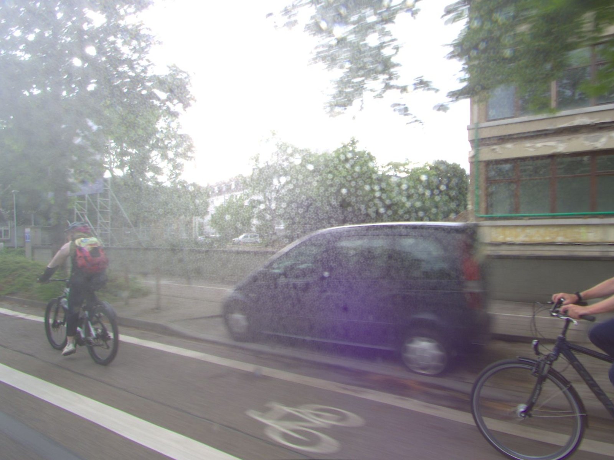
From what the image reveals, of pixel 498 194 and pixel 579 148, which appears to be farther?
pixel 498 194

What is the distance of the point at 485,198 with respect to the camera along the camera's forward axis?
16.7 meters

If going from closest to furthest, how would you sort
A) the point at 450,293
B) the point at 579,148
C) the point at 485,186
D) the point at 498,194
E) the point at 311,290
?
the point at 450,293 → the point at 311,290 → the point at 579,148 → the point at 485,186 → the point at 498,194

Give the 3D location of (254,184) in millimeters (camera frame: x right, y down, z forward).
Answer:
(-5947, -5008, 43085)

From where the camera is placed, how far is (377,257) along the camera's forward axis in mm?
6308

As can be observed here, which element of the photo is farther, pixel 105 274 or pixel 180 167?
pixel 180 167

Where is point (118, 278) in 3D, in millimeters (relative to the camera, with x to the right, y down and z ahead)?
(-2363, 589, 4749)

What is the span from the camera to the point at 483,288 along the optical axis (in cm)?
426

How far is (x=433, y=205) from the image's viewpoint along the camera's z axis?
6573cm

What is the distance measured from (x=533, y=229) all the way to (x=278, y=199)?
32.1 metres

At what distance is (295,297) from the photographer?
17.3ft

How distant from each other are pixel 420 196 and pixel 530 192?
46591 mm

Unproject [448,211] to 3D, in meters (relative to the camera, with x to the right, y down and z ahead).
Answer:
(25.41, -3.13, 67.08)

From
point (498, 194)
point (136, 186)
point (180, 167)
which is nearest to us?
point (498, 194)

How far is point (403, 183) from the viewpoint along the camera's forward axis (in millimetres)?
62833

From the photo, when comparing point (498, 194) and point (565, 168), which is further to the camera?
point (498, 194)

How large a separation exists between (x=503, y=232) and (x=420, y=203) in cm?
4959

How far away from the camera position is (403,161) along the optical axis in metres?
65.5

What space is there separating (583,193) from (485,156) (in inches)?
293

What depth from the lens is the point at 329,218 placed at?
52.1 m

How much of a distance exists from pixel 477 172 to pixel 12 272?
17598 millimetres

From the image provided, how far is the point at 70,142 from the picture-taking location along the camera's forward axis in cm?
1042

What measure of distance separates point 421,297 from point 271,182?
3990cm
